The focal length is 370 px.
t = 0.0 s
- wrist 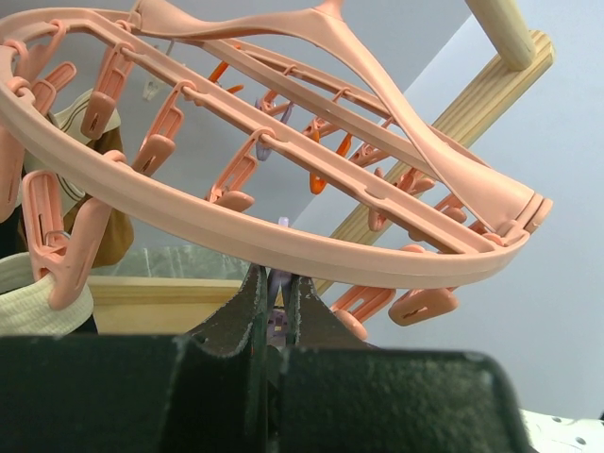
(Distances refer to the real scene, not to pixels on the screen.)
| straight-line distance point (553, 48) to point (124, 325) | 60.9 centimeters |
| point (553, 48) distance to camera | 35.4 centimeters |
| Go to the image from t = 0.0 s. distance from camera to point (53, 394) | 3.1 centimeters |
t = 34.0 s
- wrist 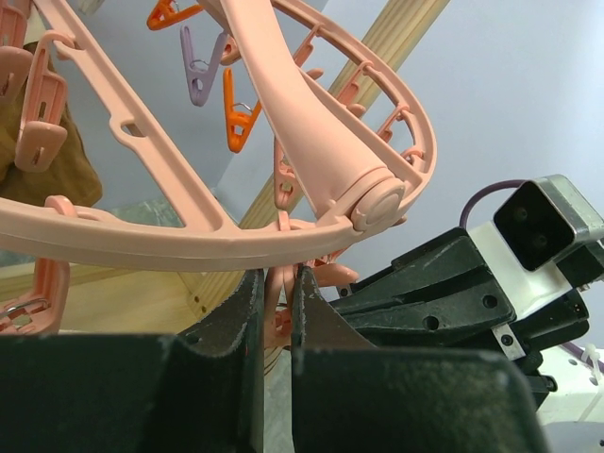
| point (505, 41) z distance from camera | 58.0 centimeters |
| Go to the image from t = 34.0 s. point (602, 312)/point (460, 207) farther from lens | Point (460, 207) |
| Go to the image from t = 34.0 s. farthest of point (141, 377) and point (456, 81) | Point (456, 81) |
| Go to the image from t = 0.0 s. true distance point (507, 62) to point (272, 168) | 46.8 centimeters |
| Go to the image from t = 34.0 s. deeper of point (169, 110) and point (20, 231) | Point (169, 110) |
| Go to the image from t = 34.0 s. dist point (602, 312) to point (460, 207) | 26.8 centimeters |
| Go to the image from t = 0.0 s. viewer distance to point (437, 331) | 75.5 centimeters |
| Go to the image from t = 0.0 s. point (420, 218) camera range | 15.9 centimeters |
